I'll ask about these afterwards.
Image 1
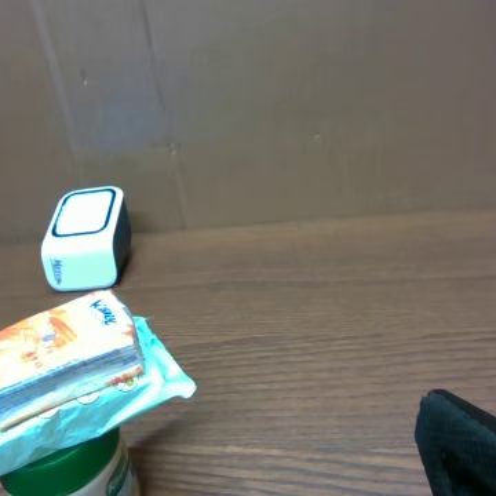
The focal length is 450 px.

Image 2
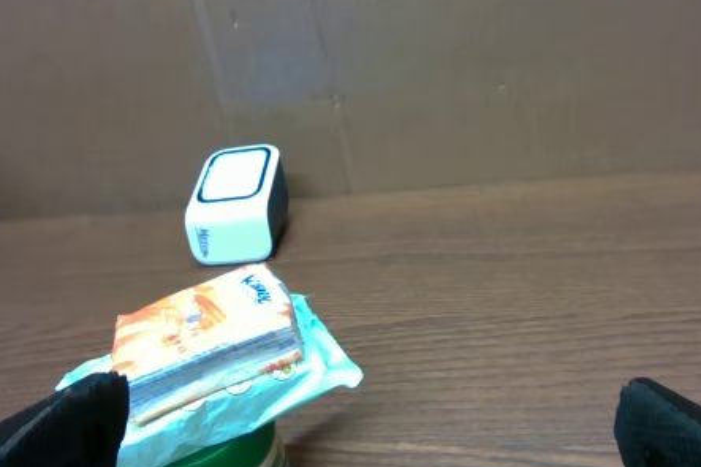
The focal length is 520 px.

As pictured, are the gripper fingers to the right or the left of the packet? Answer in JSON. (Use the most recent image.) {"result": "right"}
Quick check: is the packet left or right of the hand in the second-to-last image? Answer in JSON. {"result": "left"}
